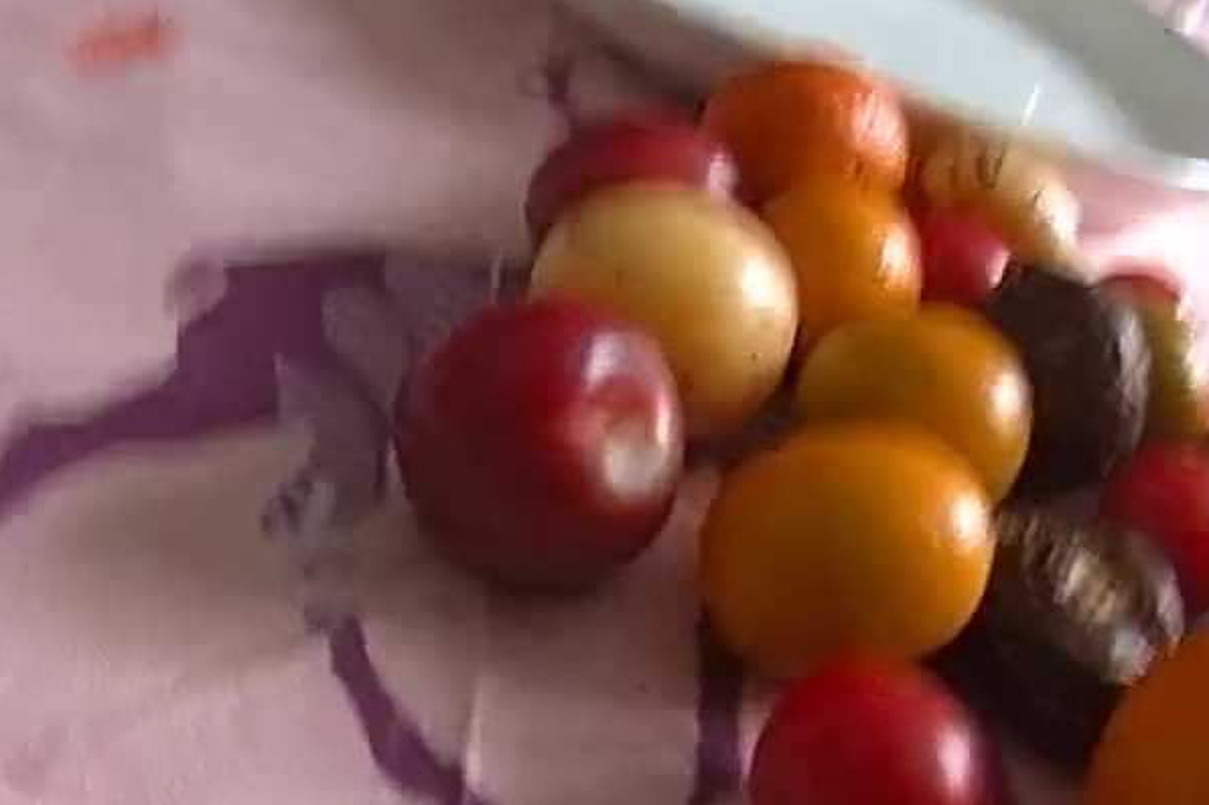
Is the red fruit @ (546, 426)'s width under 8.1cm?
A) Yes
B) No
A
In this picture, how far from the camera is the small red tomato @ (873, 773)?
A) 25cm
B) 45cm
C) 8cm
D) 14cm
D
Depth reading at the red fruit @ (546, 426)?
A) 7cm
B) 16cm
B
